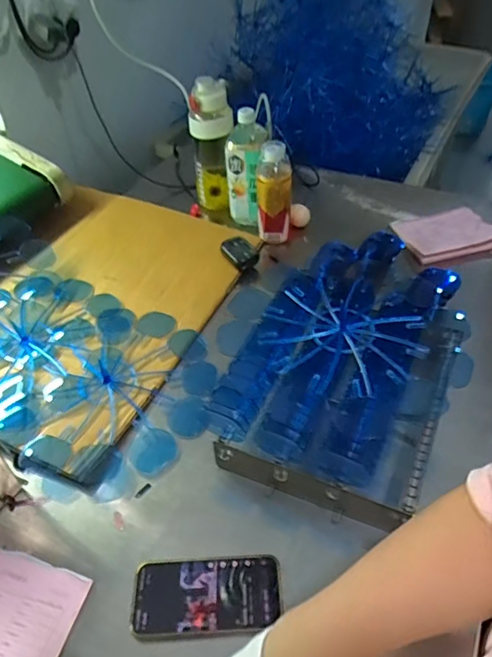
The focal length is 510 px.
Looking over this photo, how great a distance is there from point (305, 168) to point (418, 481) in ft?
2.707

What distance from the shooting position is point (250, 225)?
1048mm

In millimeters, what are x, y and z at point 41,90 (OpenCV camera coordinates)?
(-447, -521, 1110)

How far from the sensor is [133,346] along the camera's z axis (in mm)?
810

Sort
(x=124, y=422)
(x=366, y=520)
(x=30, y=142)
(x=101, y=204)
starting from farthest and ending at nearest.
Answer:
(x=30, y=142), (x=101, y=204), (x=124, y=422), (x=366, y=520)

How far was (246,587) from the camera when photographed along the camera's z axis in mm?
544

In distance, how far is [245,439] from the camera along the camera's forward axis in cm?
61.1

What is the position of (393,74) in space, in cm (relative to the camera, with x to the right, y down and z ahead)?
(41.8, -72.0, 143.6)

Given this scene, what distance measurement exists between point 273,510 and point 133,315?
40.2cm

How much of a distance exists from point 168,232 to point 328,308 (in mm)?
423

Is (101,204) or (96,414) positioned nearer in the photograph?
(96,414)

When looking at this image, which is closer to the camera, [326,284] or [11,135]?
[326,284]

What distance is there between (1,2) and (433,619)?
1.159m

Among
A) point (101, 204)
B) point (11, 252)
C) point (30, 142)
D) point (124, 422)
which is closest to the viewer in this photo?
point (124, 422)

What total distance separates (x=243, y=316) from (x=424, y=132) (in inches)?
45.15

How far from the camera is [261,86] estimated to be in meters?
1.413

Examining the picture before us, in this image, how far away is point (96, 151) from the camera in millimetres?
1313

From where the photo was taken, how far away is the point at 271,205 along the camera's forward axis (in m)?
0.947

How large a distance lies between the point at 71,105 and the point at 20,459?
0.873 metres

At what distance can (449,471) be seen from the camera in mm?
705

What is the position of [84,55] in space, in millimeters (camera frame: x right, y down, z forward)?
(-375, -633, 1175)

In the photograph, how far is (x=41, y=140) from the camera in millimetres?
1174

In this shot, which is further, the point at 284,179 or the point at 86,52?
the point at 86,52
